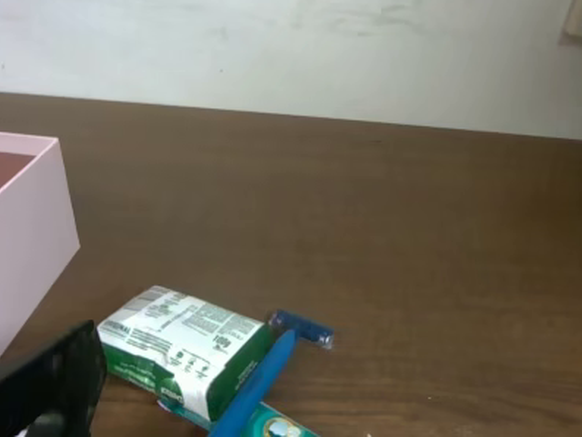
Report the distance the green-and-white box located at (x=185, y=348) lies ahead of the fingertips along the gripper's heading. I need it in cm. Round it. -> about 11 cm
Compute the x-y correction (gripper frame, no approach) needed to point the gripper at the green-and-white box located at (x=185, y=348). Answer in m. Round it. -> left 0.08 m and down 0.12 m
